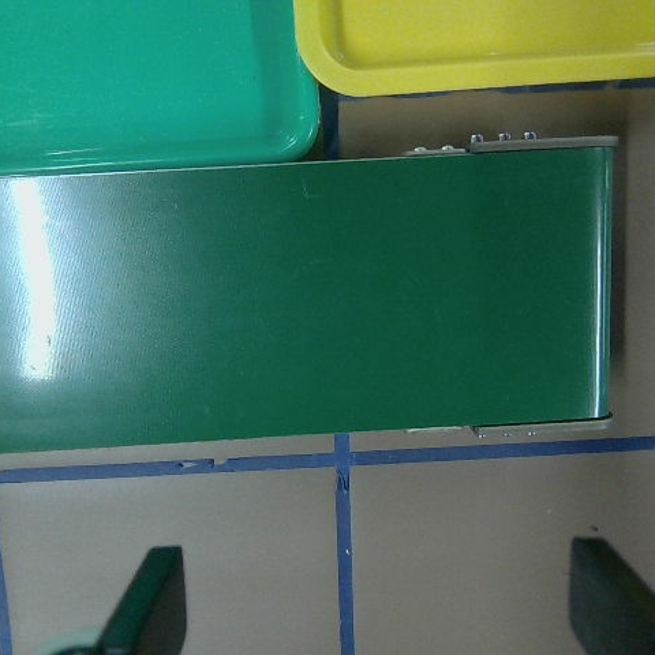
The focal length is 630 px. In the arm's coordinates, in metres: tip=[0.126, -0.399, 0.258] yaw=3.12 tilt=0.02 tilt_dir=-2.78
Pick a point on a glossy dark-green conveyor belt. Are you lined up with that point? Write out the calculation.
Glossy dark-green conveyor belt: at (403, 292)
Spot straight below the gripper: (342, 395)
Error right in the picture ≈ 0.034 m
Error up in the picture ≈ 0.057 m
Picture right, in the arm's axes = (cos(yaw), sin(yaw)) = (cos(3.12), sin(3.12)) = (-1.000, 0.022)
Picture up, in the arm's axes = (-sin(yaw), cos(yaw)) = (-0.022, -1.000)
Move = error right × picture right + error up × picture up = 0.034 × (-1.000, 0.022) + 0.057 × (-0.022, -1.000) = (-0.035, -0.056) m
Goal = tip + move = (0.126, -0.399) + (-0.035, -0.056) = (0.091, -0.455) m
Distance to move = √((-0.035)² + (-0.056)²) = 0.066 m
Lined up (within 0.02 m)? 0.066 ≥ 0.02, so no
